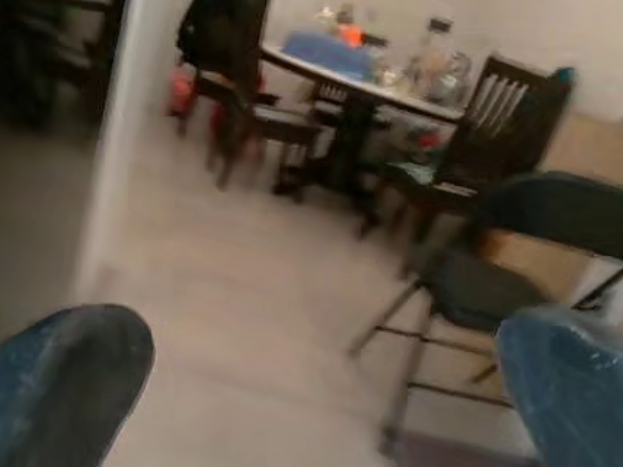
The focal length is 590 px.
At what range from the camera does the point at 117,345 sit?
0.088 m

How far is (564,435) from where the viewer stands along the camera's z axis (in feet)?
0.274

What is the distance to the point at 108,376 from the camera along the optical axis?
84 mm

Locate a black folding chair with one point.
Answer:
(571, 213)

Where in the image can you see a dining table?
[411,101]

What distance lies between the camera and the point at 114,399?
86mm

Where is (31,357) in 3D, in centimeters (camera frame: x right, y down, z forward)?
(-3.3, 1.5, 6.7)

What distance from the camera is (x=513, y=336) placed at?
10.1cm

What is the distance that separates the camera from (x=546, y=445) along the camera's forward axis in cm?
8.8

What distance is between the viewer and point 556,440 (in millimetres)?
85

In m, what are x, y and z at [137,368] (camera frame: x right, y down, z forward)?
(-0.029, 0.023, 0.097)

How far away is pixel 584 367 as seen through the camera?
0.080 meters
